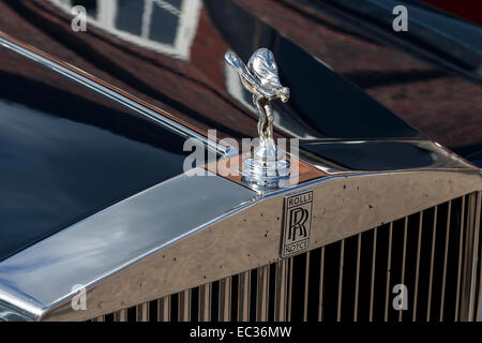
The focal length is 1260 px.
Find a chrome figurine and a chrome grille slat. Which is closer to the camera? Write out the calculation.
Chrome figurine: pixel (261, 100), depth ≈ 109.6 cm
Chrome grille slat: pixel (460, 259), depth ≈ 124.4 cm
Compare the depths: 109.6 < 124.4
Closer: chrome figurine
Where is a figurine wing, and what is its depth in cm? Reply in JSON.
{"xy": [247, 76], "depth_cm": 108.9}
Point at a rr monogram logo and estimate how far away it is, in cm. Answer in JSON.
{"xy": [296, 223], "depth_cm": 106.7}
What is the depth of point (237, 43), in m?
1.363
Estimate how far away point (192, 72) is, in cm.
127.2
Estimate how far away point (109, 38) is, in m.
1.311
